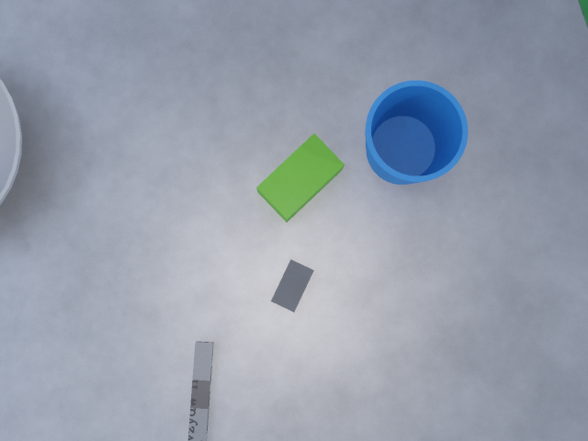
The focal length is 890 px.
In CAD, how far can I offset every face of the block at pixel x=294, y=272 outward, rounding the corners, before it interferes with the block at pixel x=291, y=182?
approximately 0.032 m
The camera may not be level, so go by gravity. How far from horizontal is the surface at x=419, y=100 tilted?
approximately 84 deg
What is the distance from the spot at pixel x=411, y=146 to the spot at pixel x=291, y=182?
approximately 0.111 m
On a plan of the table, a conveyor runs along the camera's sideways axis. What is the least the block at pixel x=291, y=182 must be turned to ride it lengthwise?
approximately 44 deg
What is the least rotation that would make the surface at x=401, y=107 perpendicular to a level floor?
approximately 6 deg
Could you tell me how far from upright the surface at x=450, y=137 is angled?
approximately 6 deg
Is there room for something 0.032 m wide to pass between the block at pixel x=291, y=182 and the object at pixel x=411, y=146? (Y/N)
N
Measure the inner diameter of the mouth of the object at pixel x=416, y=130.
approximately 0.070 m
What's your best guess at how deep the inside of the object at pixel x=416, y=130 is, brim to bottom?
approximately 0.077 m
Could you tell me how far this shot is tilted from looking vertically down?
approximately 5 deg
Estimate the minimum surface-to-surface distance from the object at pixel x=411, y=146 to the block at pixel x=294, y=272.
approximately 0.096 m
